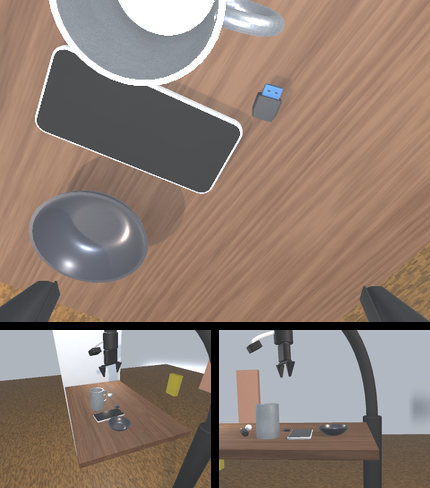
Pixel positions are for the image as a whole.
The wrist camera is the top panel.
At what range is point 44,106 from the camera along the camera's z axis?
30.0 centimetres

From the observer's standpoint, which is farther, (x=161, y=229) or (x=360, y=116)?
(x=161, y=229)

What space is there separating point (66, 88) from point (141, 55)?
0.335 ft

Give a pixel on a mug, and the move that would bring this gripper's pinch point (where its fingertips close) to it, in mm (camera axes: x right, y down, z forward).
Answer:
[155, 33], offset (-42, -135, 152)

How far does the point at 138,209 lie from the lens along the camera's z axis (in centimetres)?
36.0

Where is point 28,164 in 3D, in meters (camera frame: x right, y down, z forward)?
(-0.165, 0.004, 0.336)

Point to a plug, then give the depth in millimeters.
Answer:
(267,103), 298 millimeters

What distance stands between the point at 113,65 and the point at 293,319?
14.35 inches

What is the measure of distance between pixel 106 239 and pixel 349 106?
0.837 ft

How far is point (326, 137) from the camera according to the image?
12.71 inches

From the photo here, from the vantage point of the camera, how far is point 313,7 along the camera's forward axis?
272 mm

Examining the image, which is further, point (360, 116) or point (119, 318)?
point (119, 318)

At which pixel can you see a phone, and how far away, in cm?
(135,123), 30.8 cm

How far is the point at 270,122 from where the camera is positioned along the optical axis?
316mm

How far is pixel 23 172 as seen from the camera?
0.340 metres

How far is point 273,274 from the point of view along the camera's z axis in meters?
0.401

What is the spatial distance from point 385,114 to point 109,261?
28.6cm

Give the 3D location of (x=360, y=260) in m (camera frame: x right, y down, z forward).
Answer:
(0.149, 0.102, 0.391)

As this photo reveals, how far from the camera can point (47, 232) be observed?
35.3cm

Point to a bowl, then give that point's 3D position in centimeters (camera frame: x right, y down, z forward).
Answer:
(89,236), at (-12.3, 7.4, 37.0)

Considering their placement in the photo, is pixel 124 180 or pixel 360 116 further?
pixel 124 180
